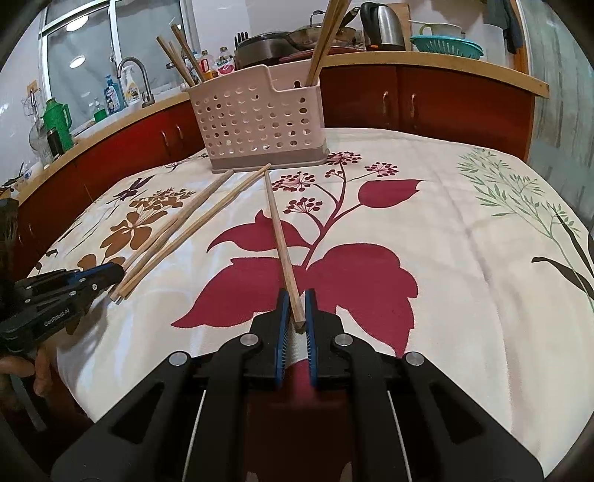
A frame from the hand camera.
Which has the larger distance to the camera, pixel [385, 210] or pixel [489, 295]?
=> pixel [385, 210]
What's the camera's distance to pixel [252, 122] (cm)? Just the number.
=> 26.8
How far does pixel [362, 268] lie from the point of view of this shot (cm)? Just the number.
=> 14.6
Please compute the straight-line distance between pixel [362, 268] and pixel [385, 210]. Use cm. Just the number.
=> 7.5
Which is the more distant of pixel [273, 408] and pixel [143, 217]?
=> pixel [143, 217]
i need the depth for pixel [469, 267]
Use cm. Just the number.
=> 12.8
